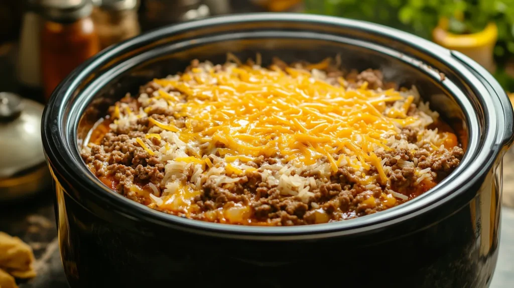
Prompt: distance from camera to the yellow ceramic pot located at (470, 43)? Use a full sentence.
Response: The yellow ceramic pot located at (470, 43) appears at a camera distance of 36.0 inches.

